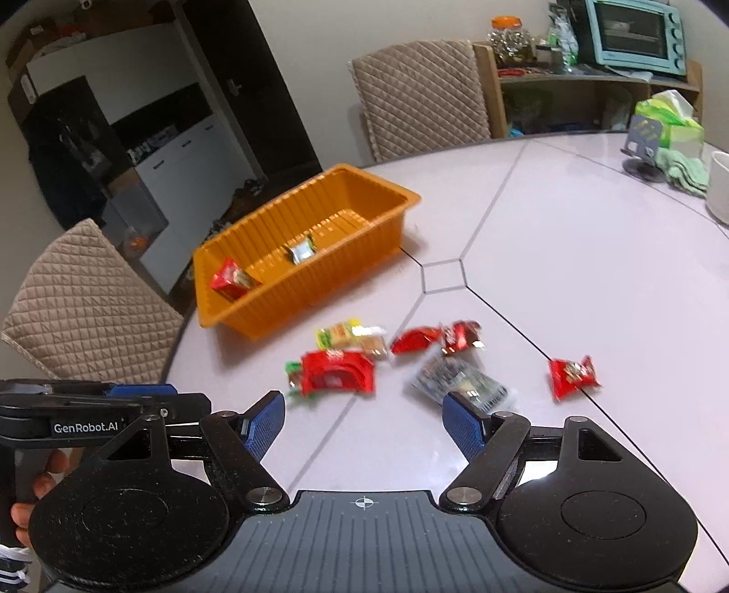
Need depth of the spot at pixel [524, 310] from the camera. 29.8 cm
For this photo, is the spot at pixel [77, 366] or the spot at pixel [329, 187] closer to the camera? the spot at pixel [329, 187]
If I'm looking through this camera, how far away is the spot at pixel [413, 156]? 61.5 cm
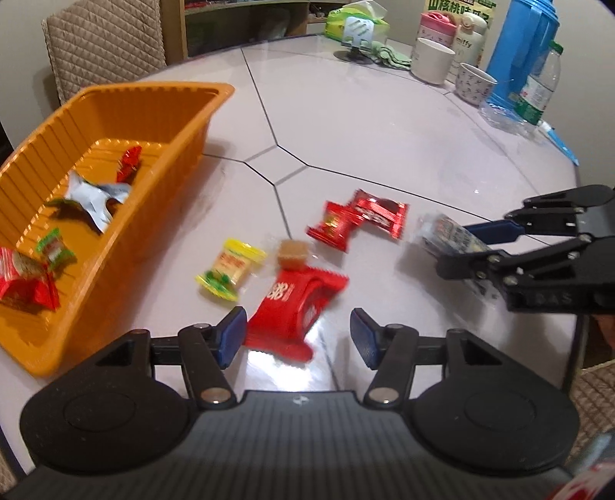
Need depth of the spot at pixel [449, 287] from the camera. 21.2 cm
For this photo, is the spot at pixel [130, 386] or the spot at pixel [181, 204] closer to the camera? the spot at pixel [130, 386]
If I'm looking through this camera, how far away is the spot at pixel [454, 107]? 43.7 cm
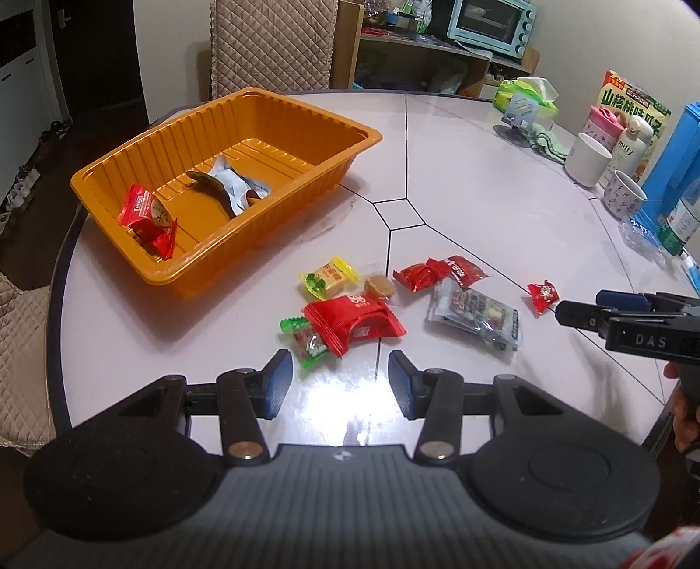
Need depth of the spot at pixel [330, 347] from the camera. 22.5 cm
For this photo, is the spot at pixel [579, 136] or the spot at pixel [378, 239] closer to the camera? the spot at pixel [378, 239]
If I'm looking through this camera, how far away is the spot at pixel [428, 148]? 46.4 cm
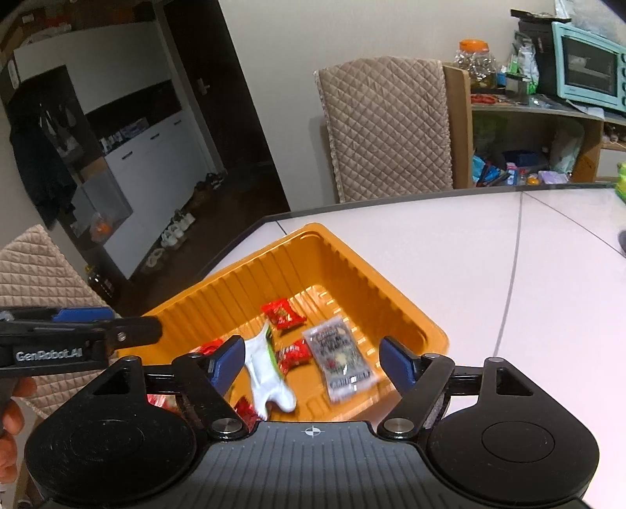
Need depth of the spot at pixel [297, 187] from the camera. 139.5 cm
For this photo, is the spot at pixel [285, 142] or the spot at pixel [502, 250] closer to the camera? the spot at pixel [502, 250]
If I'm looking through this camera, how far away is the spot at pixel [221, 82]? 233.4 cm
